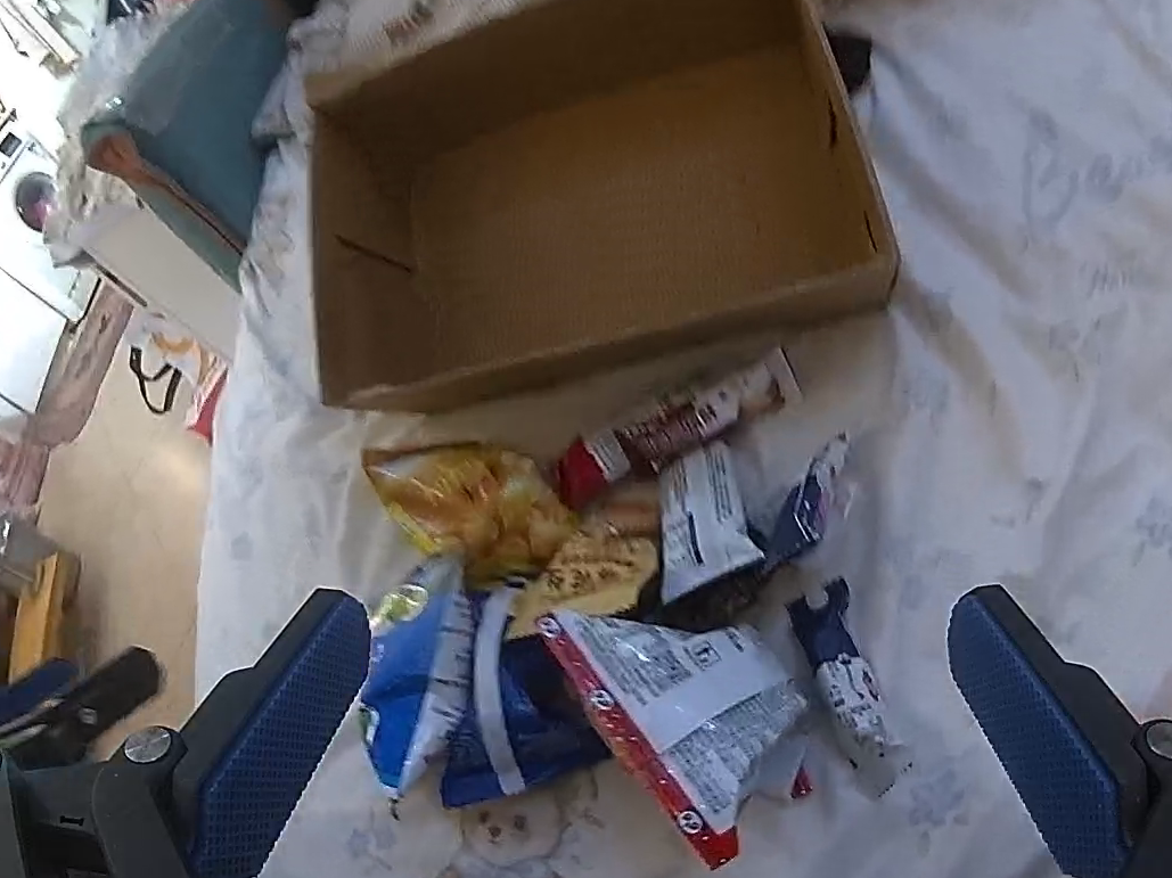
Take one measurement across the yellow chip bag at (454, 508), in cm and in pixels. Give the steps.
Actual size ≈ 6.9 cm
Edge pixels: (413, 543), (521, 453)
Size in the image = √((521 − 413)² + (543 − 453)²) = 141 px
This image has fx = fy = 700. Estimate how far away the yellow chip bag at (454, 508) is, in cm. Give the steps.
Depth = focal length × actual size ÷ size in the image = 700 × 6.9 ÷ 141 = 34.3 cm
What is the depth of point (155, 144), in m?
0.534
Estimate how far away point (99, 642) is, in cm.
115.6
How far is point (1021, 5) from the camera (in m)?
0.423
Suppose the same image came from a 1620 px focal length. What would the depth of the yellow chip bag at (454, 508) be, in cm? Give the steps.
Depth = focal length × actual size ÷ size in the image = 1620 × 6.9 ÷ 141 = 79.3 cm
